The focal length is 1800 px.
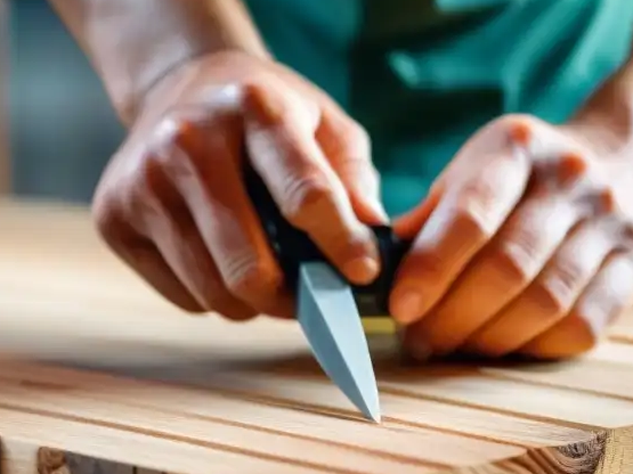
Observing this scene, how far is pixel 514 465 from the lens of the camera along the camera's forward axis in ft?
2.47

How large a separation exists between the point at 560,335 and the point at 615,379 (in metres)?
0.05

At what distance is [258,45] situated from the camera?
111 cm

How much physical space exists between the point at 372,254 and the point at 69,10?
0.41 meters

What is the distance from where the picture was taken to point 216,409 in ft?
2.80

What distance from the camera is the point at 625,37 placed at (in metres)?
1.49

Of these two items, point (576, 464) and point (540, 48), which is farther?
point (540, 48)

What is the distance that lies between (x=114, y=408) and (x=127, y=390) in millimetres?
46

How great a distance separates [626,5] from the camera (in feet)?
4.88

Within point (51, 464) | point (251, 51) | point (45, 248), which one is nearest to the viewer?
point (51, 464)

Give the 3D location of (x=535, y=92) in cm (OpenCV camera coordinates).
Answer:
(18, -12, 146)

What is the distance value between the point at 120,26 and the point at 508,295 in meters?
0.34

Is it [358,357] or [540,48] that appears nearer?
[358,357]

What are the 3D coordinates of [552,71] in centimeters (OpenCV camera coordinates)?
(19, -13, 146)

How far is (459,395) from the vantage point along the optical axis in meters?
0.89

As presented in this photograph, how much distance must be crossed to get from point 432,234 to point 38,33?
2.56 m

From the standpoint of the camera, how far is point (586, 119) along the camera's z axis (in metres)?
1.06

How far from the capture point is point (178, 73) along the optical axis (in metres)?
1.06

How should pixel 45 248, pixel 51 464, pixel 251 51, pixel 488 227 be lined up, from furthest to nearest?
pixel 45 248 → pixel 251 51 → pixel 488 227 → pixel 51 464

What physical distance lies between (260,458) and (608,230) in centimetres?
29

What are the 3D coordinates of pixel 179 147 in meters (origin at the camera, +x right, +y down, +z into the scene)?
(-0.07, -0.05, 0.95)

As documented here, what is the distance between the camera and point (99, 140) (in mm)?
3323

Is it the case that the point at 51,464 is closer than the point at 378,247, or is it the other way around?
the point at 51,464
